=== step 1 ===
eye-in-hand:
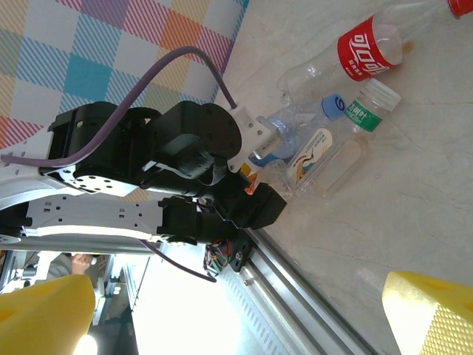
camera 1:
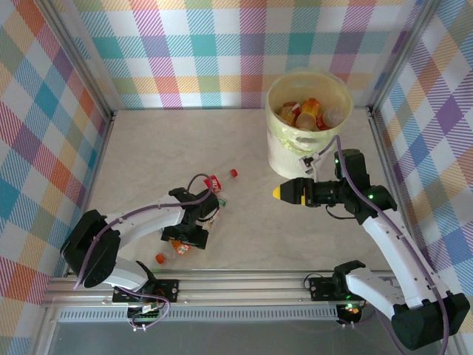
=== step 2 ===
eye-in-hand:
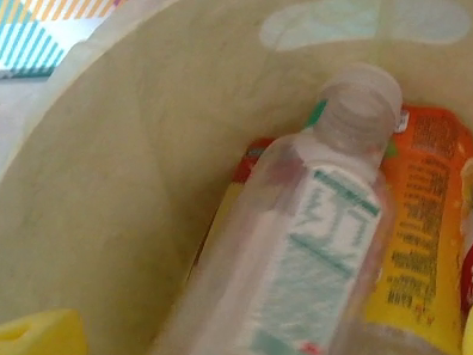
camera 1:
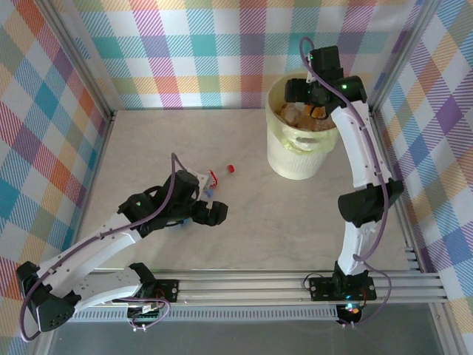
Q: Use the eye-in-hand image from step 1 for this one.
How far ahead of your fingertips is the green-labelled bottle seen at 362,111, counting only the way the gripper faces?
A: Approximately 25.2 cm.
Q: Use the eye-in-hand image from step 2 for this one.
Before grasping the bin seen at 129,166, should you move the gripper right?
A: Nope
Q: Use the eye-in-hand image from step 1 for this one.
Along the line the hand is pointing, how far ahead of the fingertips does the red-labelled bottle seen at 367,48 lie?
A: About 27.9 cm.
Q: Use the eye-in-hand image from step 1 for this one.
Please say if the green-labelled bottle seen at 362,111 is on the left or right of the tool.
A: Confirmed: right.
